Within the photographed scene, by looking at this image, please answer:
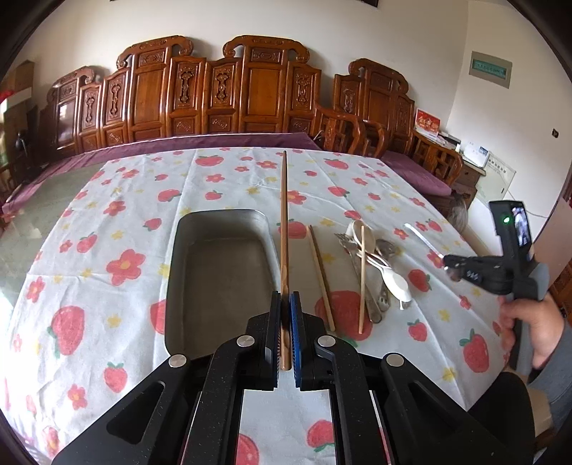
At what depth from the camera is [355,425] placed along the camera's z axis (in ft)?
0.124

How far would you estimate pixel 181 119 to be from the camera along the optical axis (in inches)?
40.42

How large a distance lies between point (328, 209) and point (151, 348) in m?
0.388

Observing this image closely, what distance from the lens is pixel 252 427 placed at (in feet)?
0.494

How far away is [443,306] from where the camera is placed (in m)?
0.284

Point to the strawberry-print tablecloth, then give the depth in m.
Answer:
[118, 200], 0.371 m

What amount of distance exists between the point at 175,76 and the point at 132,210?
1096 millimetres

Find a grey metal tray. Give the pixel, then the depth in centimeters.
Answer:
[218,272], 28.3 centimeters

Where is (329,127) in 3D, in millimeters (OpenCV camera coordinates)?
(226, -602, 1017)

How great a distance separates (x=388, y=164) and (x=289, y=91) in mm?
713

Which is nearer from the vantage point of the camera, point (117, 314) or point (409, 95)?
point (117, 314)

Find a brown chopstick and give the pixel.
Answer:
(283, 229)

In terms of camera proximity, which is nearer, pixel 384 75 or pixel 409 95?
pixel 384 75

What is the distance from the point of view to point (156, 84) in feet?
2.839

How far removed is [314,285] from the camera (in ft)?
0.956

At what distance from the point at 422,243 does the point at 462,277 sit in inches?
8.48

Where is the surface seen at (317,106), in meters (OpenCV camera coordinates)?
(0.189, -0.817, 1.125)

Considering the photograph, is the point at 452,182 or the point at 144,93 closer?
the point at 144,93

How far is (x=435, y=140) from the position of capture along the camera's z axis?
1.358 metres

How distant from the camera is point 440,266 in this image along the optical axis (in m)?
0.356
